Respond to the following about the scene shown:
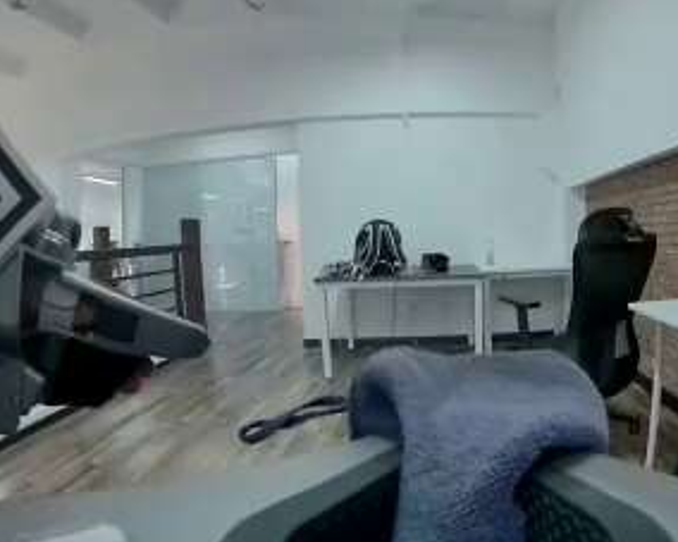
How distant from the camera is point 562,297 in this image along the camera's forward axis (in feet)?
8.98

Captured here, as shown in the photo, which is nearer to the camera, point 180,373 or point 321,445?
point 321,445

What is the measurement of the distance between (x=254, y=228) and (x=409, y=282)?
11.097 feet

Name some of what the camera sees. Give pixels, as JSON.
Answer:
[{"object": "cloth", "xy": [471, 462]}]

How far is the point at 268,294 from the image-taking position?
525.4 cm

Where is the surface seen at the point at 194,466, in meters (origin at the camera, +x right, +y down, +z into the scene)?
(-0.734, 0.914, 1.676)

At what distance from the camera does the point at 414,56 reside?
114.49 inches

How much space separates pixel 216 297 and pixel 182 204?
4.783 ft

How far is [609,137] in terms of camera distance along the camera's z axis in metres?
1.74

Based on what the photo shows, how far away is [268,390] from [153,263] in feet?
6.52

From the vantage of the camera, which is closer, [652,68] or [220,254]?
[652,68]

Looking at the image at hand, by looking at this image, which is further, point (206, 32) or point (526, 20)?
point (206, 32)

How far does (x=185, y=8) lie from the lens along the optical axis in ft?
10.85

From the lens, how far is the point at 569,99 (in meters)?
2.33

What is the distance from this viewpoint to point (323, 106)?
3.17 meters

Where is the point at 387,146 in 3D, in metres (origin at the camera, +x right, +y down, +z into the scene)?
(0.388, -1.083, 3.053)

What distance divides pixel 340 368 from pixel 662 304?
232.2cm

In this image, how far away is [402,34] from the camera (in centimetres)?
292.2
